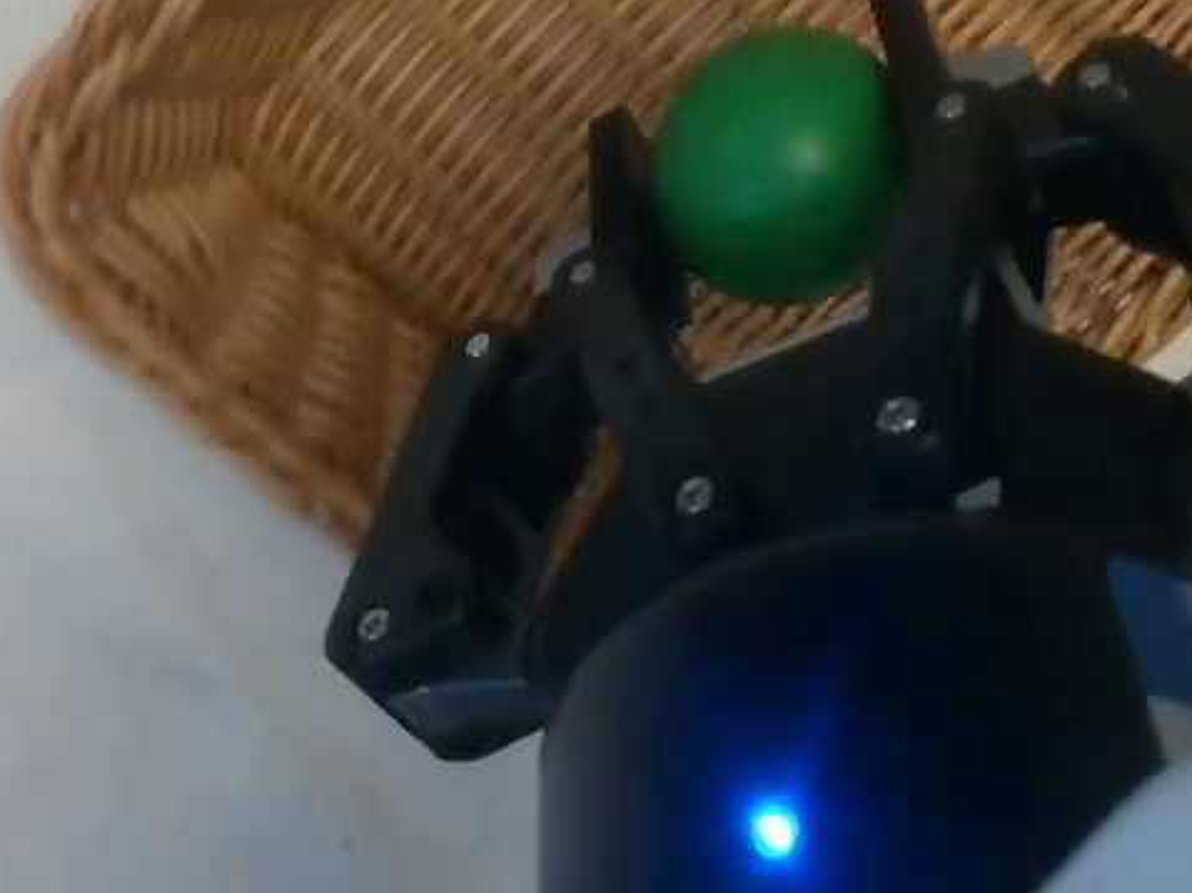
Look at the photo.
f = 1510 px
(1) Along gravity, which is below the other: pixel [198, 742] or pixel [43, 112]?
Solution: pixel [198, 742]
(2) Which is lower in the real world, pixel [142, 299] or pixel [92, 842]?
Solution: pixel [92, 842]
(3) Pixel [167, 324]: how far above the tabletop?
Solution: about 2 inches
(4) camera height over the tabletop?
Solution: about 13 inches
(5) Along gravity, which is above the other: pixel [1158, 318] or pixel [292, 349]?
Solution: pixel [1158, 318]
